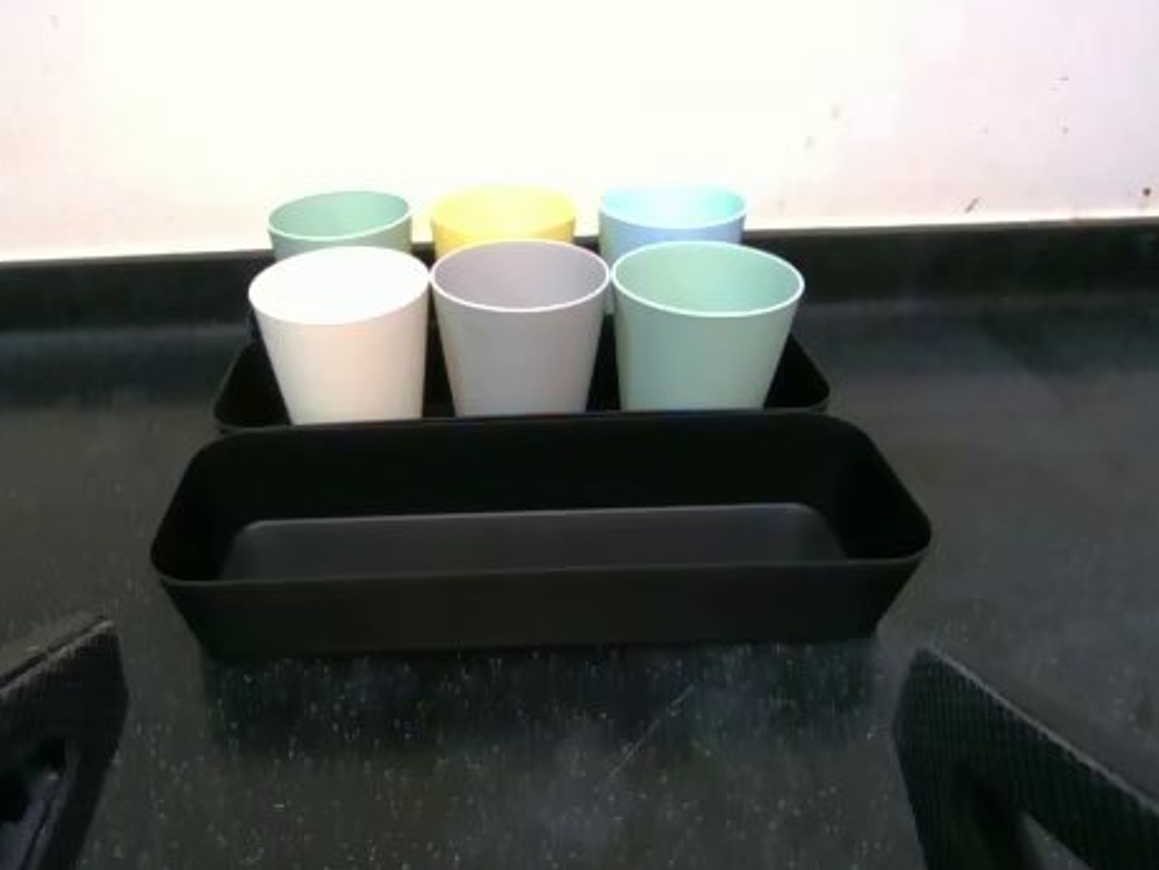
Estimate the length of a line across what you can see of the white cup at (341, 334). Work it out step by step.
Real size ≈ 7.2 cm
Edges: (262, 339), (425, 330)
Size in pixels = √((425 - 262)² + (339 - 330)²) = 163 px
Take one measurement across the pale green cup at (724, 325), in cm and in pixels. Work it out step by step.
Real size ≈ 7.4 cm
Edges: (617, 325), (790, 325)
Size in pixels = 790 - 617 = 173 px
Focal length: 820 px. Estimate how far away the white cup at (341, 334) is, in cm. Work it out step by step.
Distance from the camera = focal length · real size / size in pixels = 820 · 7.2 / 163 = 36.2 cm
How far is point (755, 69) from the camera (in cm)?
48.8
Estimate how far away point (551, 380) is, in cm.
36.2
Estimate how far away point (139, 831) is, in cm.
24.3
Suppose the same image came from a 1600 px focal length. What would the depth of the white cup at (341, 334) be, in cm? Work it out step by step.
Distance from the camera = focal length · real size / size in pixels = 1600 · 7.2 / 163 = 70.7 cm
